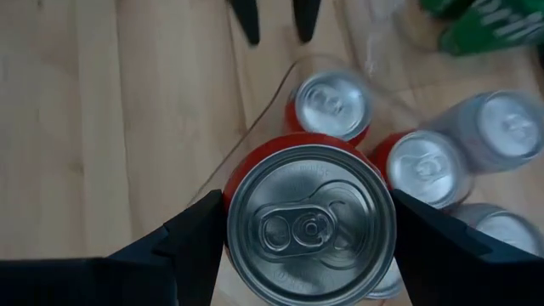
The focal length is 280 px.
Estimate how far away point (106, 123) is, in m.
0.32
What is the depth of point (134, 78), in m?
0.33
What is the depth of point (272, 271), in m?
0.09
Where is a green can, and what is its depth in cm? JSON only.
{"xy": [501, 24], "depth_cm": 26.3}
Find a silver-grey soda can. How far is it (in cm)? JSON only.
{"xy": [494, 124], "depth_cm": 20.7}
